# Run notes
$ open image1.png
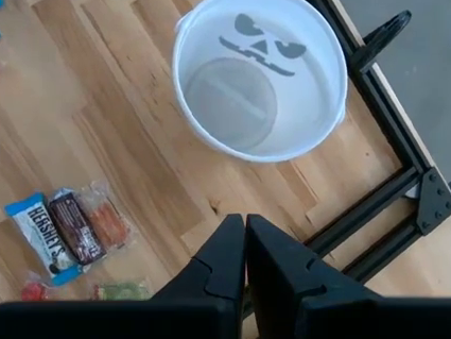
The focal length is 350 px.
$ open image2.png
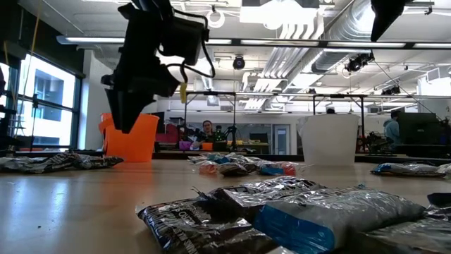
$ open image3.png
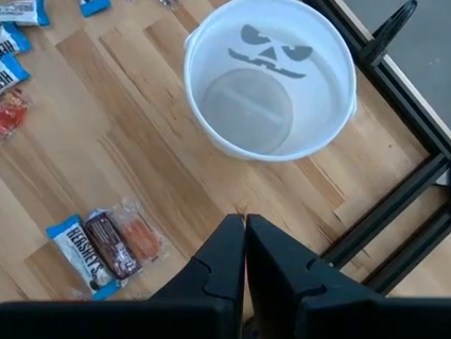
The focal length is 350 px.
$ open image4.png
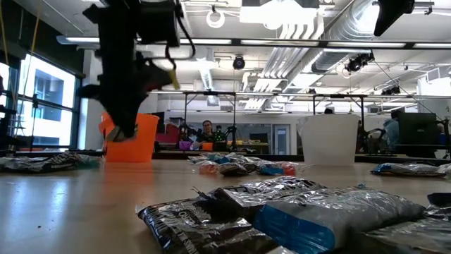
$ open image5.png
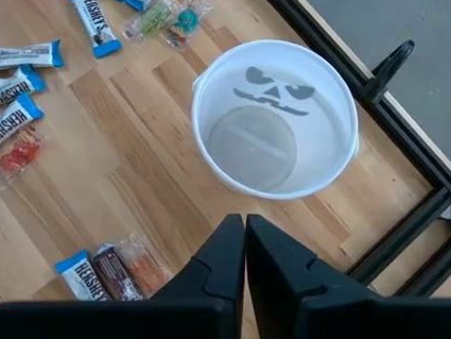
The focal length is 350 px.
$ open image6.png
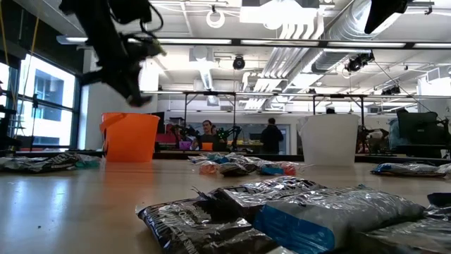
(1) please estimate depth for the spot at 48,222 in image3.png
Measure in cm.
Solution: approx. 36.3 centimeters
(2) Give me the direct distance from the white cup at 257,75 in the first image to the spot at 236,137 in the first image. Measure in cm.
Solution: approx. 7.7 centimeters
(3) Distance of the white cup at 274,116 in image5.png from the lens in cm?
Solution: approx. 42.3 centimeters
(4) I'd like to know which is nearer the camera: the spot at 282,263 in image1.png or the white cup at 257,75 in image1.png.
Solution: the spot at 282,263 in image1.png
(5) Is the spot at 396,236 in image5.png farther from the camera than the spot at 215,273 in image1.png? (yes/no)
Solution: yes
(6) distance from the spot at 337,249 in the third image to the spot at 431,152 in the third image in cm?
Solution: approx. 17.3 centimeters
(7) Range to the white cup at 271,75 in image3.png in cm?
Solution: approx. 40.5 centimeters
